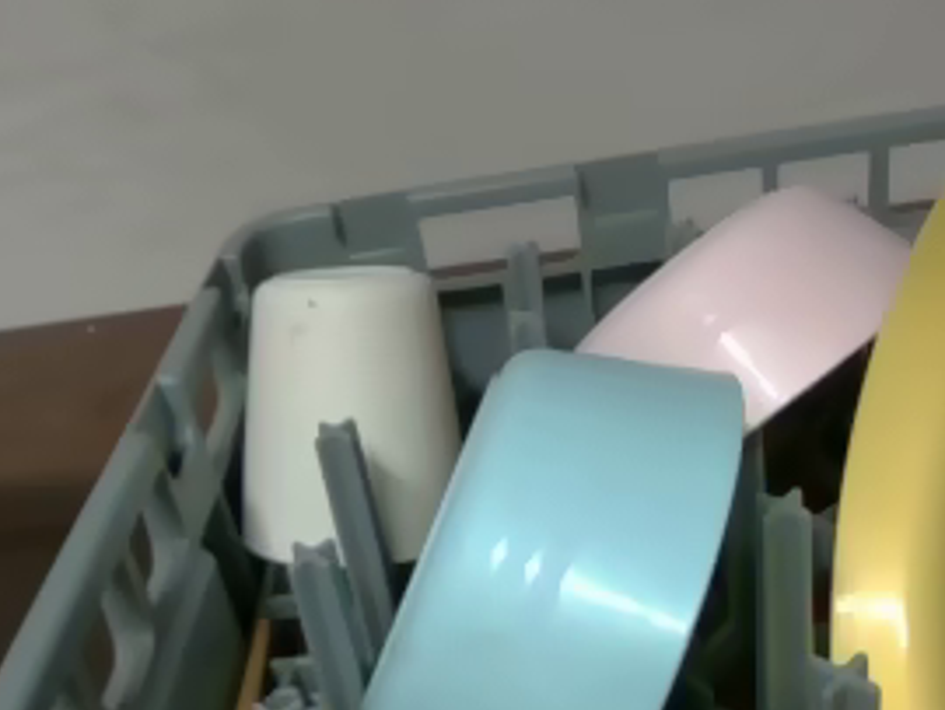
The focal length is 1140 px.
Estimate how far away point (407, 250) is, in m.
0.44
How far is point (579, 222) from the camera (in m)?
0.43
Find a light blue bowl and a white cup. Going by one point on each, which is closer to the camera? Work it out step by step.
Light blue bowl: pixel (526, 669), depth ≈ 20.5 cm
White cup: pixel (348, 334), depth ≈ 33.0 cm
Compare the depths: 20.5 < 33.0
Closer: light blue bowl
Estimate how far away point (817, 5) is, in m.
0.54
